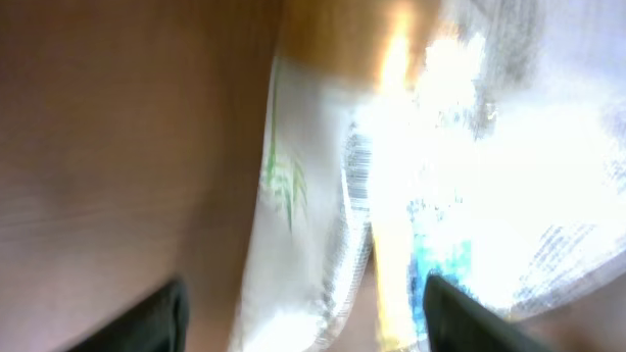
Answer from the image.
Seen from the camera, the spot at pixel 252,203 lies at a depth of 16.7 centimetres.
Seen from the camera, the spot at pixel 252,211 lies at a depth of 17.0 centimetres.
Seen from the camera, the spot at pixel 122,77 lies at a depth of 12.8 centimetres.
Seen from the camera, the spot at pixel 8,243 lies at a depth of 14.9 centimetres.
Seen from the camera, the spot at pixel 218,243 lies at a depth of 17.5 centimetres.
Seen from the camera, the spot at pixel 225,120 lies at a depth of 14.5 centimetres.
